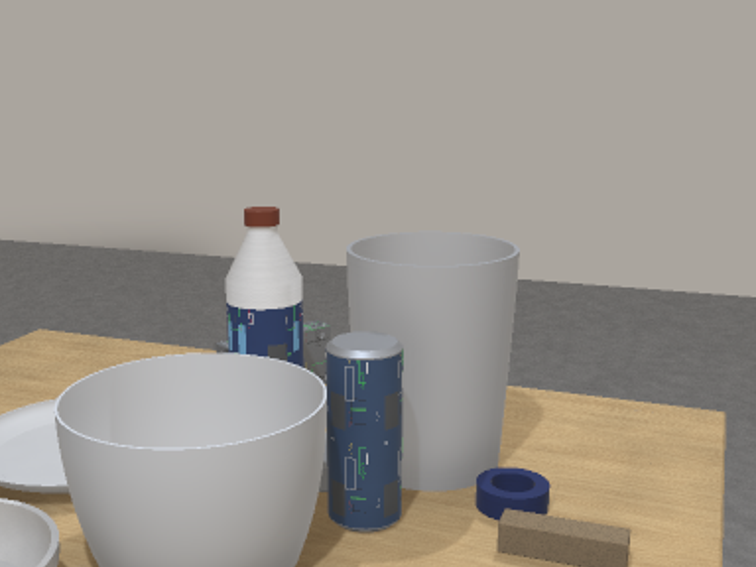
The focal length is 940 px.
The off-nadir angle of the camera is 76°.
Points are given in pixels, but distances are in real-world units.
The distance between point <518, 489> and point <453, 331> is 0.13 m.
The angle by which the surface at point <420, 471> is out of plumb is 4°.
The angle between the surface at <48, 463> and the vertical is 90°.
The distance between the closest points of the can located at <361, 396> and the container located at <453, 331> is 0.02 m.
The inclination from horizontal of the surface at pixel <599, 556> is 90°.
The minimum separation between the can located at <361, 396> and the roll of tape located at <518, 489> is 0.06 m.
